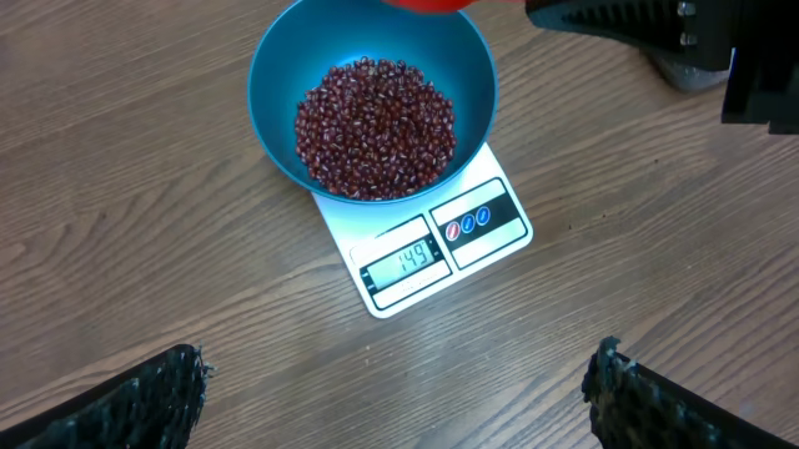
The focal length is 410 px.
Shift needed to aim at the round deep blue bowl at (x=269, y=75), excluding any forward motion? Left 94 mm, up 41 mm.
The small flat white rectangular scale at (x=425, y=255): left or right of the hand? Right.
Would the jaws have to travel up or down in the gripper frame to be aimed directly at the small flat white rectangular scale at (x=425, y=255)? Down.
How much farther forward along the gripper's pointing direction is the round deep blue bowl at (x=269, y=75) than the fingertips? 236 mm.
